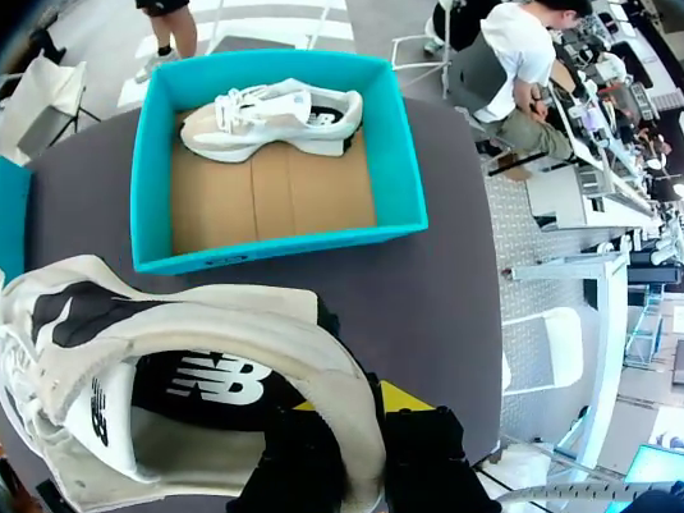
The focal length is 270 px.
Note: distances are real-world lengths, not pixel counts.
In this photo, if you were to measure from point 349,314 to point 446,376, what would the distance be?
0.27 m

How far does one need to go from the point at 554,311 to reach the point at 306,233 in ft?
3.07

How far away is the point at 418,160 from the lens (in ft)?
1.73

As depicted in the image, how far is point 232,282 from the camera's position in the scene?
1.312 feet

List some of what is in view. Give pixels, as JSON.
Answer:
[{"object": "dark insole", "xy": [193, 385]}]

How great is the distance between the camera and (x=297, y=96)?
343 mm

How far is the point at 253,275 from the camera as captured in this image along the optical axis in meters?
0.41

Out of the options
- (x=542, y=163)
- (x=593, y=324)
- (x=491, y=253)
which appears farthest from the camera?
(x=593, y=324)

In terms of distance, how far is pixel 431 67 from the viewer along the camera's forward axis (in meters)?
1.50

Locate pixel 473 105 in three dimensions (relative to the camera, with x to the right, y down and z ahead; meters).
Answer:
(0.550, -0.679, 0.943)

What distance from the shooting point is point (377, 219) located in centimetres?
46.9

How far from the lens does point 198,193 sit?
1.267 ft

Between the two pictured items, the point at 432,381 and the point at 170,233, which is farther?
the point at 432,381

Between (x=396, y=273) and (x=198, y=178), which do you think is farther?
(x=396, y=273)

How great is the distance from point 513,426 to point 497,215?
5.734 ft

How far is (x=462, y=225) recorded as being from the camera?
549 mm

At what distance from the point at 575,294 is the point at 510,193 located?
58.02 inches

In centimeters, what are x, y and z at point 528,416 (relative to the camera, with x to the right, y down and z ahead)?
(165.1, 139.4, 165.0)
